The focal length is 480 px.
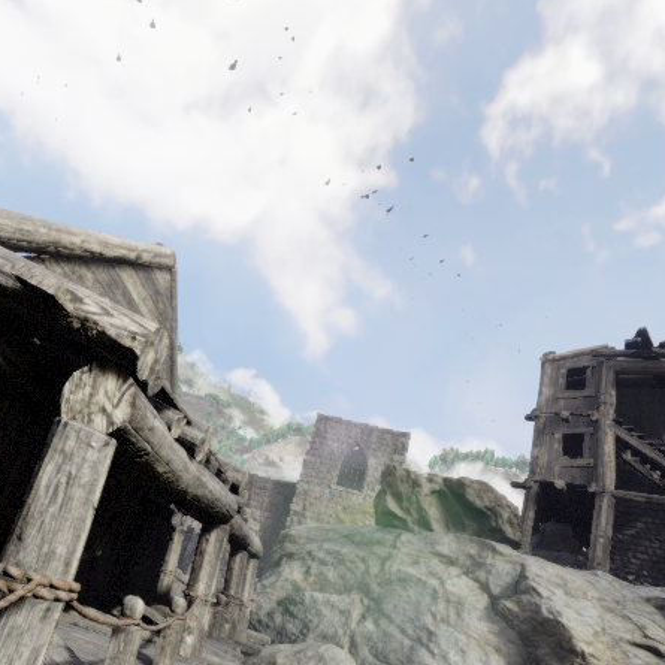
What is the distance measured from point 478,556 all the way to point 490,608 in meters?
1.39

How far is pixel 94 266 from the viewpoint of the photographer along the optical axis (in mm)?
6925

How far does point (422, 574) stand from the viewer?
460 inches

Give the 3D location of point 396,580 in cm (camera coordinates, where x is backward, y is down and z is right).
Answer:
(-1177, 643, 164)

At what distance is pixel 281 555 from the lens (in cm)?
1517

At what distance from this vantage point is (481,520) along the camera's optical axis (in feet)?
43.9

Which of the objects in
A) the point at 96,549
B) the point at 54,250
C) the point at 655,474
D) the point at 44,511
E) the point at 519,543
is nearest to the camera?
the point at 44,511

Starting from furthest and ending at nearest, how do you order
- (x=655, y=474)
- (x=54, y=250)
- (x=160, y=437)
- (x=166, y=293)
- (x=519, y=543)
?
(x=655, y=474) > (x=519, y=543) > (x=166, y=293) > (x=54, y=250) > (x=160, y=437)

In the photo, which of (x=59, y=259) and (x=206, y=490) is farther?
(x=59, y=259)

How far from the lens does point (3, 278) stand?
365cm

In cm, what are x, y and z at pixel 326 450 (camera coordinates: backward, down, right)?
(-2931, 755, -42)

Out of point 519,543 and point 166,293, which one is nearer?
point 166,293

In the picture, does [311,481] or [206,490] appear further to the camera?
[311,481]

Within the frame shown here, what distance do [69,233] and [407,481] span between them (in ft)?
38.3

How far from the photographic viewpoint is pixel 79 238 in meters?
6.30

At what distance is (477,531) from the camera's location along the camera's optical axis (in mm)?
13286

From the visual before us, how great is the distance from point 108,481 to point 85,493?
493 cm

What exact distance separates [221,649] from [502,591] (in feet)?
21.5

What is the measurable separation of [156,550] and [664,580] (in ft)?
52.8

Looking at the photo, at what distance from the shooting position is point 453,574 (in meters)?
11.4

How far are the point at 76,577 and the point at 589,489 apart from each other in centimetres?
1562

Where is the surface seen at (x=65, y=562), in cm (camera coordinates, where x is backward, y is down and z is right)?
(-271, 140, -162)

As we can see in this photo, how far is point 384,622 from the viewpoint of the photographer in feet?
36.4
